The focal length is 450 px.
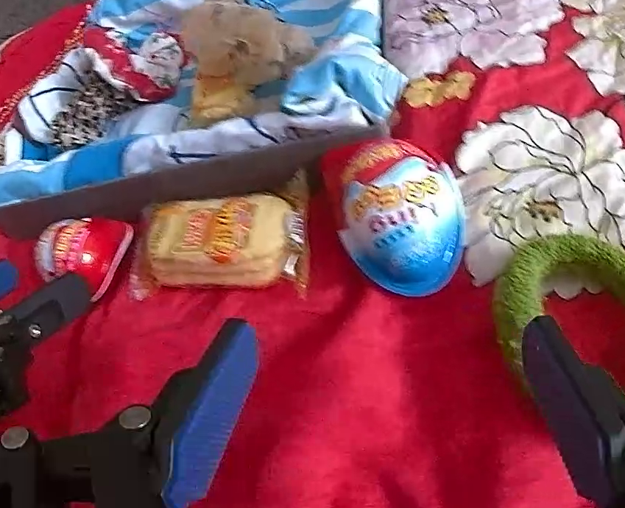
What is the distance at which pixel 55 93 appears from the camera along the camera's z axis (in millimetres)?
319

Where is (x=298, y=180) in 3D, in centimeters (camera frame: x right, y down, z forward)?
(-0.7, -3.4, 20.7)

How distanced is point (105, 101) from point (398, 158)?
0.23 m

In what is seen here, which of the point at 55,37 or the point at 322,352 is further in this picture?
the point at 55,37

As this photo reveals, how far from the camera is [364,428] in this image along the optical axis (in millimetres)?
163

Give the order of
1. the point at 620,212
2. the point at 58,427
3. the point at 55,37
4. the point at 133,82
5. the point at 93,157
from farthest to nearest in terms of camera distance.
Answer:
1. the point at 55,37
2. the point at 133,82
3. the point at 93,157
4. the point at 58,427
5. the point at 620,212

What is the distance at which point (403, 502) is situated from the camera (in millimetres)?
146

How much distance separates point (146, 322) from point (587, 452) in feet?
0.65

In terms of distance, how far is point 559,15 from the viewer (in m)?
0.25

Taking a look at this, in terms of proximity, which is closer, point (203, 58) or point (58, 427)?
point (58, 427)

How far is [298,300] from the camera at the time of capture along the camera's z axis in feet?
0.65

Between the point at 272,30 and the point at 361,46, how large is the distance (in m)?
0.05

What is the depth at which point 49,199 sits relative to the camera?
0.832 ft

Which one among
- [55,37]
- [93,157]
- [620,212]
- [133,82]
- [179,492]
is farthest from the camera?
[55,37]

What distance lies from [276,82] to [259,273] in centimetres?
11.6

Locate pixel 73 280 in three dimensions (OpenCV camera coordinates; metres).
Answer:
(-0.105, 0.014, 0.178)

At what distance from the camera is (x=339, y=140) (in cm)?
20.3

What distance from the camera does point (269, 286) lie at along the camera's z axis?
0.21 m

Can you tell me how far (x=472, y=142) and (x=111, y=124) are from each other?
0.25 m

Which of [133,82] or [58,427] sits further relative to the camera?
[133,82]

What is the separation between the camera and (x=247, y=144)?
210mm

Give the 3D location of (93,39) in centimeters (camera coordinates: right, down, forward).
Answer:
(-16.5, -14.5, 27.1)

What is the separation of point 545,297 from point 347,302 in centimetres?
8.4
